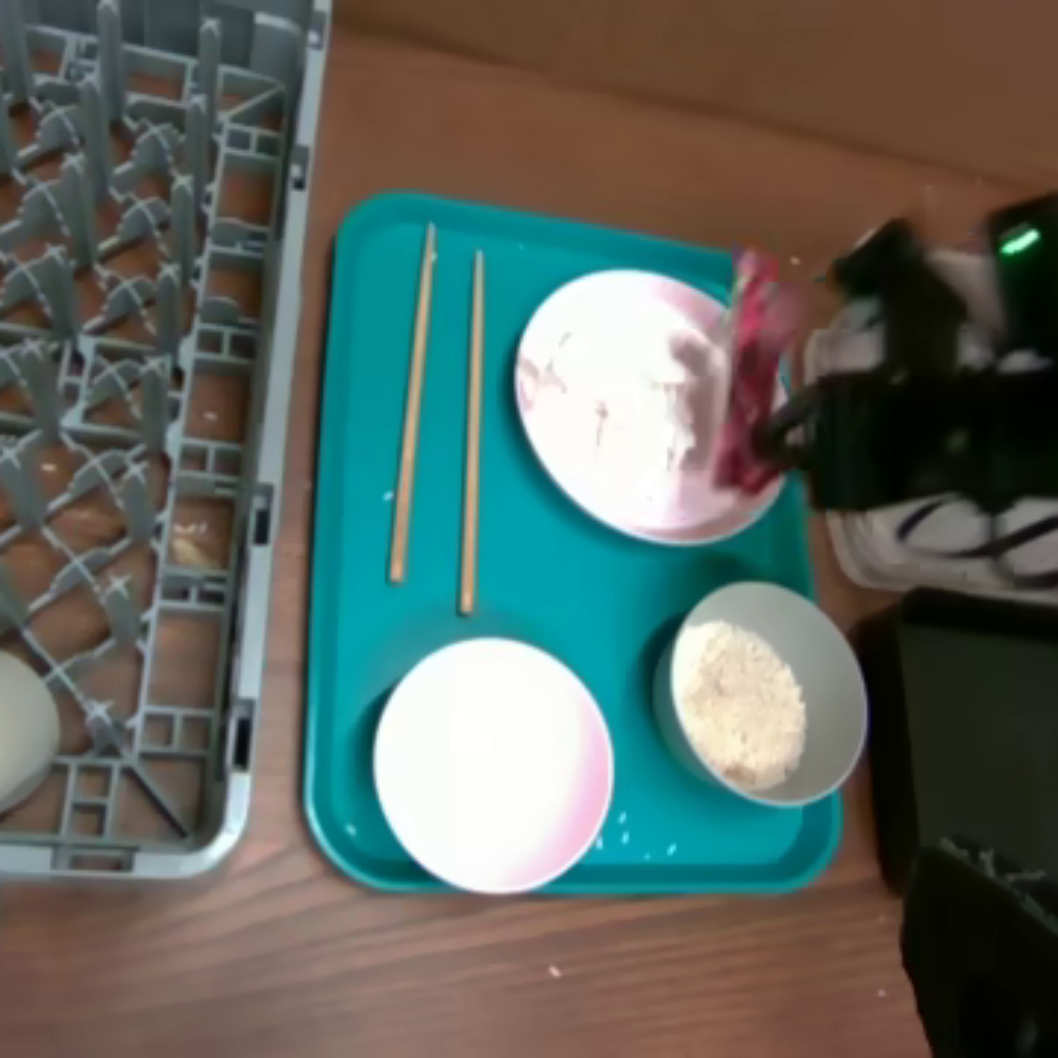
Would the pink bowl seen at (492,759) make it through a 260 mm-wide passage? Yes.
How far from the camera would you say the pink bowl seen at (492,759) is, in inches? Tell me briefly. The pink bowl seen at (492,759) sits 18.9 in from the camera.
